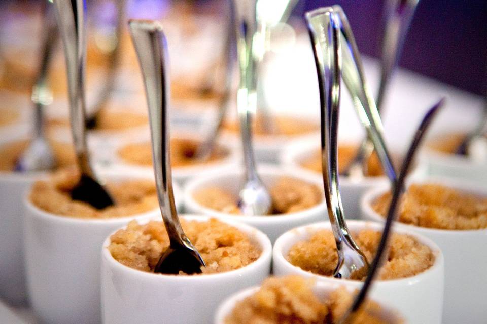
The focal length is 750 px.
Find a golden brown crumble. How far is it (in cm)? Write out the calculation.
Location: (201, 234)
Edges: (109, 244), (260, 250)
Span in the image = √((260 − 109)² + (250 − 244)²) = 151 px
Physical span ≈ 5.5 cm
Distance from the camera = focal length × physical span / span in the image = 750 × 5.5 / 151 = 27.3 cm
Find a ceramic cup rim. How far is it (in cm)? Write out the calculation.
Location: (202, 278)
Edges: (106, 261), (272, 249)
Span in the image = √((272 − 106)² + (261 − 249)²) = 166 px
Physical span ≈ 5.8 cm
Distance from the camera = focal length × physical span / span in the image = 750 × 5.8 / 166 = 26.2 cm
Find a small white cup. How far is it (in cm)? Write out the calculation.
Location: (177, 171)
Edges: (95, 155), (239, 162)
Span in the image = √((239 − 95)² + (162 − 155)²) = 144 px
Physical span ≈ 7.4 cm
Distance from the camera = focal length × physical span / span in the image = 750 × 7.4 / 144 = 38.5 cm
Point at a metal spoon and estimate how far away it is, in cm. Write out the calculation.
Location: (330, 128)
Edges: (320, 9), (346, 276)
Span in the image = √((346 − 320)² + (276 − 9)²) = 268 px
Physical span ≈ 9.3 cm
Distance from the camera = focal length × physical span / span in the image = 750 × 9.3 / 268 = 26.0 cm
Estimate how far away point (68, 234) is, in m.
0.29
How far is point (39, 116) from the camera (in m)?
0.38
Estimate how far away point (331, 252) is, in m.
0.27
